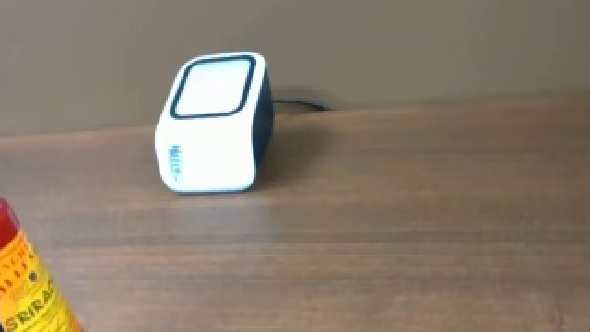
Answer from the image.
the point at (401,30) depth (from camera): 58.3cm
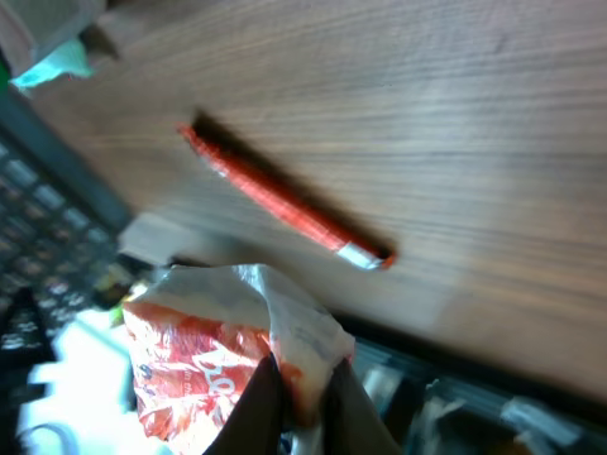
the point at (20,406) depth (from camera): 31.3cm
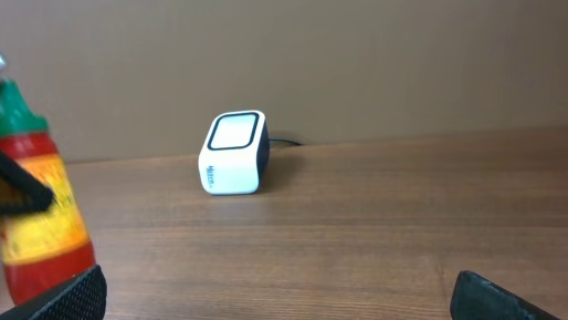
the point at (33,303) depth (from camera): 7.2cm
